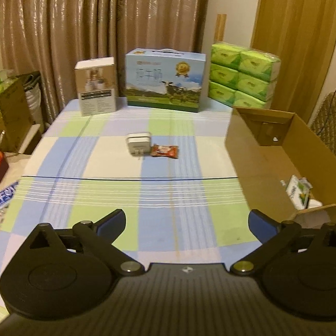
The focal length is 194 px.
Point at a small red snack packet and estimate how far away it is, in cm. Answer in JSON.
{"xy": [165, 150], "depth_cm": 49.5}
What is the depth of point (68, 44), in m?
1.08
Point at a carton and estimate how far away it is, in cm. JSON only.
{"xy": [298, 191], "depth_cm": 36.3}
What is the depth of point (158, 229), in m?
0.35
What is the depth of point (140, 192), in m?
0.41
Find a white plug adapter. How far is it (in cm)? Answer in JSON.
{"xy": [139, 143], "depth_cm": 45.8}
